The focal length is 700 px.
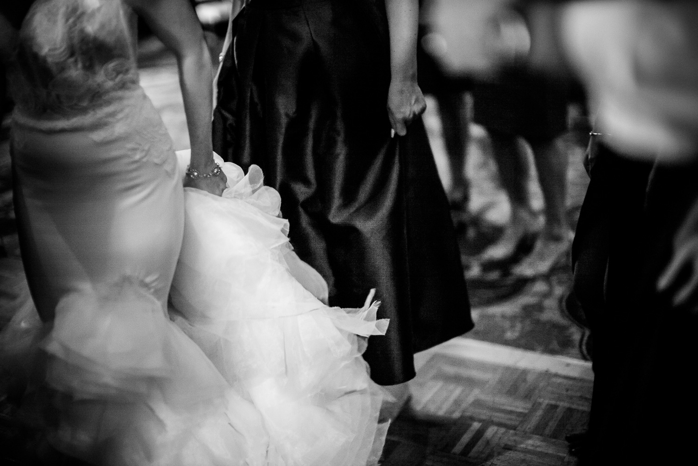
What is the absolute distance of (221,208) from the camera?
5.19 ft

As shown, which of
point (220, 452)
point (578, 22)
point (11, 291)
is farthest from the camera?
point (11, 291)

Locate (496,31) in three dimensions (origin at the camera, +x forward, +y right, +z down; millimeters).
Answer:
(751, 158, -215)

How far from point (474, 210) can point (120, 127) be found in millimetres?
2364

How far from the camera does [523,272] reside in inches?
111

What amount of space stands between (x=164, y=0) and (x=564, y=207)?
2.19 m

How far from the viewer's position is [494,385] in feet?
6.92

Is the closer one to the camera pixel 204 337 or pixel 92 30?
pixel 92 30

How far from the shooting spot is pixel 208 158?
156 centimetres

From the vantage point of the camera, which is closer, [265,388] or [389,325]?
[265,388]

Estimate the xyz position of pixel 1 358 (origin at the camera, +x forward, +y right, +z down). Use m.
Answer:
(1.56, -0.77, 0.28)

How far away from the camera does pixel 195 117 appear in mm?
1468

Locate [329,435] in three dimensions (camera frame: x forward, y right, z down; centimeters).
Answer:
(159, -4, 46)

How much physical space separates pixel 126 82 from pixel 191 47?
0.52 feet

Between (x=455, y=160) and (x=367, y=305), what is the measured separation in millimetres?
2099

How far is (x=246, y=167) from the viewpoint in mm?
1944

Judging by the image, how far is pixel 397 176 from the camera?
191 cm

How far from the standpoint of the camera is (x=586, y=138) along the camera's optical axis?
4613 millimetres

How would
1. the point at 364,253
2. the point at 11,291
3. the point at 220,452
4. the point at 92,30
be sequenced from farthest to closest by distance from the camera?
the point at 11,291, the point at 364,253, the point at 220,452, the point at 92,30

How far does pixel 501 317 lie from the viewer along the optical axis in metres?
2.51

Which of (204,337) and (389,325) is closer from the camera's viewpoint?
(204,337)

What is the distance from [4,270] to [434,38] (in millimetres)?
2035

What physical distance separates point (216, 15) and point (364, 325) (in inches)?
80.0
